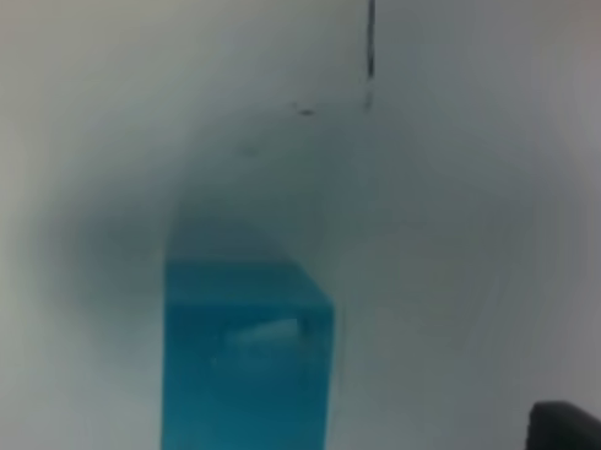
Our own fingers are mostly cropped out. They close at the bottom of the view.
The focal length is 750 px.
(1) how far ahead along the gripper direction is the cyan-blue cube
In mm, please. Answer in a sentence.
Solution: I'd say 54 millimeters.
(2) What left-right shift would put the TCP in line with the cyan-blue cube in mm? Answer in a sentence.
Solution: It's 5 millimeters to the right.
